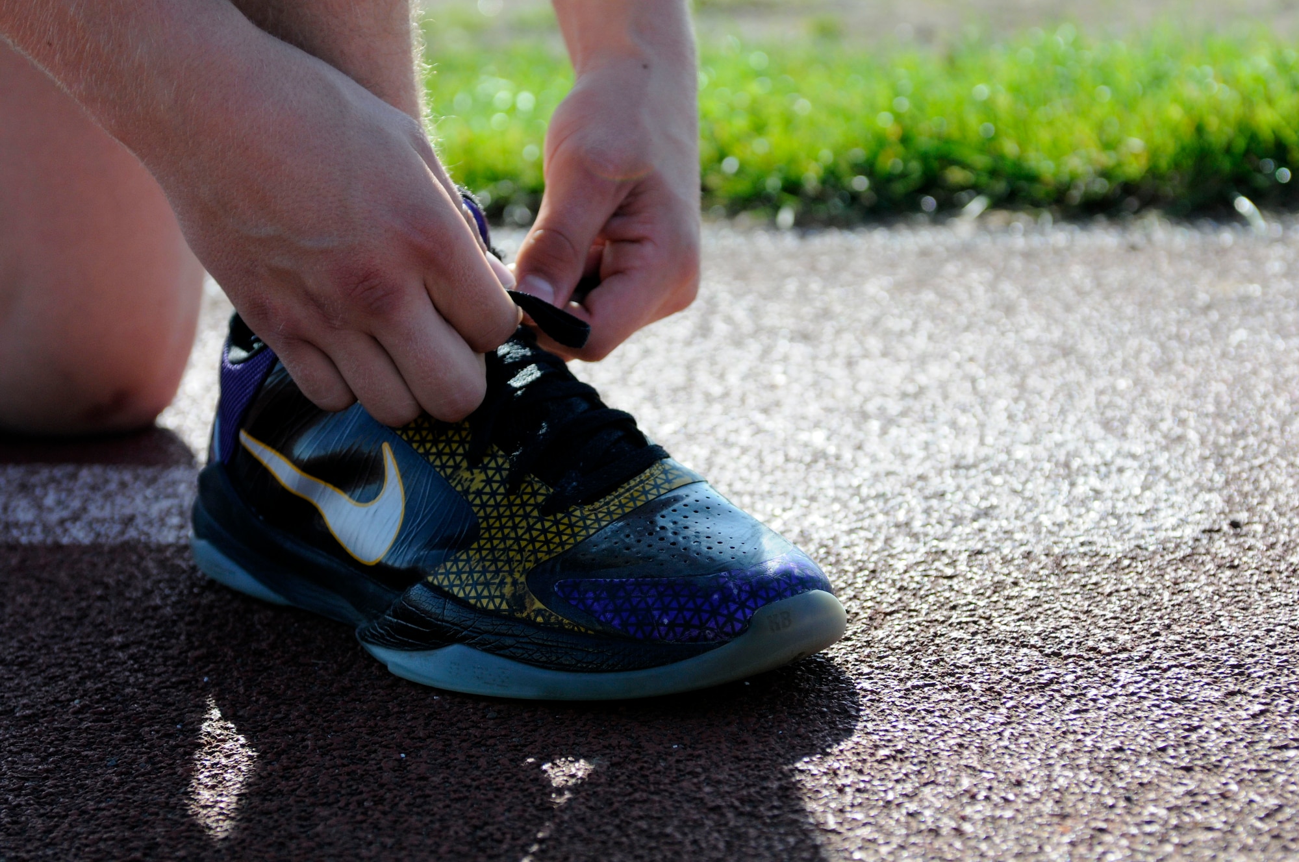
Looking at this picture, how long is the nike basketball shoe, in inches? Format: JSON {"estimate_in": 10.9}
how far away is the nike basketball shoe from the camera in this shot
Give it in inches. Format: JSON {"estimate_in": 30.0}
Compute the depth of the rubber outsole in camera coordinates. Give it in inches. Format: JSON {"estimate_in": 28.8}
